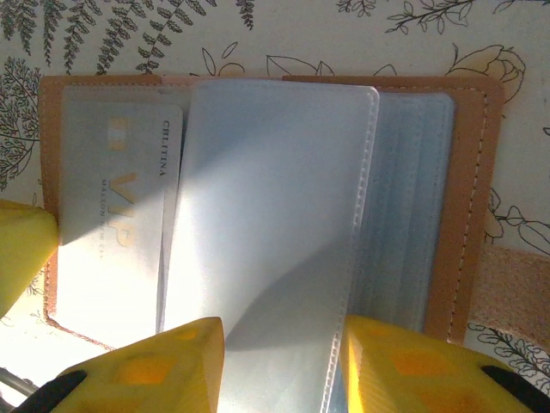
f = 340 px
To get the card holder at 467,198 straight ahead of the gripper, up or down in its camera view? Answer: Head up to aim at the card holder at 467,198.
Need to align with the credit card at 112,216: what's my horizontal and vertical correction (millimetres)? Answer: Roughly 60 mm to the left and 18 mm up.
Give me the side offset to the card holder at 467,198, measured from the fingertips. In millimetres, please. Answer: Best guess: 47 mm to the right.
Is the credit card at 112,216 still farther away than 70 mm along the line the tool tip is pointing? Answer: nope
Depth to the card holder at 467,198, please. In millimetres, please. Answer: Around 84 mm.
